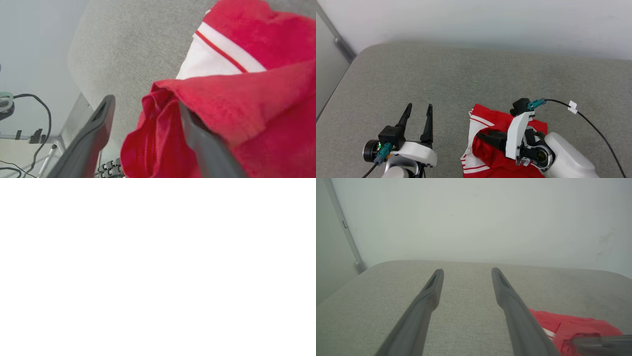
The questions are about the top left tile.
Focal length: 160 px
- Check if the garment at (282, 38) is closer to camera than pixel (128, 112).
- yes
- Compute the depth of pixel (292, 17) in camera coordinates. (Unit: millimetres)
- 129 millimetres
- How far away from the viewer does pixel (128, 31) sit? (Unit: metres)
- 0.260 metres
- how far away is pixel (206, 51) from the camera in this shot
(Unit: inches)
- 6.7 inches
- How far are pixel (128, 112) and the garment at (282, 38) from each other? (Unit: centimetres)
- 18.3 centimetres
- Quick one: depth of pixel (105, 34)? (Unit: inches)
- 12.1 inches
